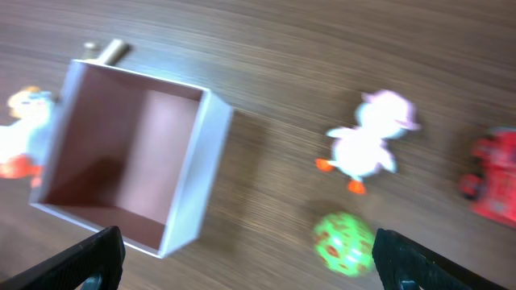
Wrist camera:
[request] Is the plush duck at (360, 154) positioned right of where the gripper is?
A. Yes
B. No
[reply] A
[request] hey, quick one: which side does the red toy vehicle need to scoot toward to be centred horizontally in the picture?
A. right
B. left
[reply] B
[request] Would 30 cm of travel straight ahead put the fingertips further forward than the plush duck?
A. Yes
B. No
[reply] A
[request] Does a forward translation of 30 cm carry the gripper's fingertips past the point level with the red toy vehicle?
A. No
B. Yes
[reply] B
